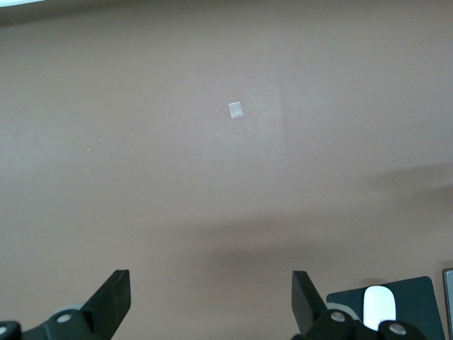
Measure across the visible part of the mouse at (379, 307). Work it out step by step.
True size ≈ 6.0 cm
Opposite edges: (363, 307), (395, 307)
Size in the image = 395 - 363 = 32 px
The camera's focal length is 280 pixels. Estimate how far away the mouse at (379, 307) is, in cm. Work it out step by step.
Distance from the camera = focal length * true size / size in the image = 280 * 6.0 / 32 = 52.5 cm
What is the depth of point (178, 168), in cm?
57.4
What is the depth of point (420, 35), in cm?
51.6
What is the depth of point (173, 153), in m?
0.57
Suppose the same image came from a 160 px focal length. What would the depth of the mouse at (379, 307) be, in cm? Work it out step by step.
Distance from the camera = focal length * true size / size in the image = 160 * 6.0 / 32 = 30.0 cm
